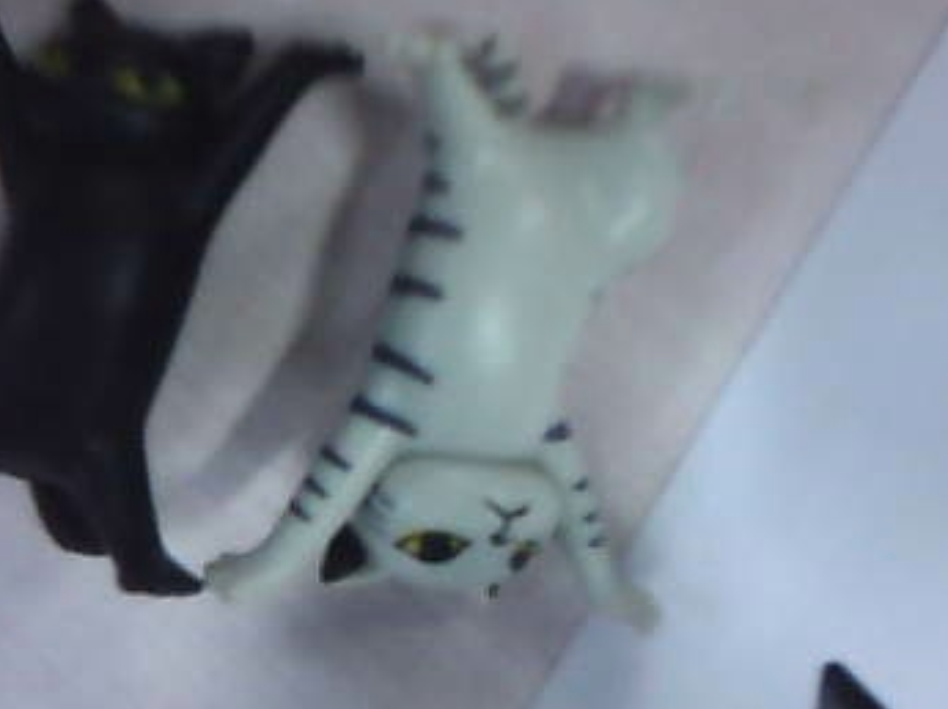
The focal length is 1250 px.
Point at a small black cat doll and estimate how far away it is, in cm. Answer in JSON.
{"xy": [122, 138], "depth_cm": 11.6}
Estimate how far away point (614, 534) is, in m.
0.13
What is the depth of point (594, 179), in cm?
11.7
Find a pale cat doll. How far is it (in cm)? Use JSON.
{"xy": [446, 482], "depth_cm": 11.3}
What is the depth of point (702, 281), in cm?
12.7
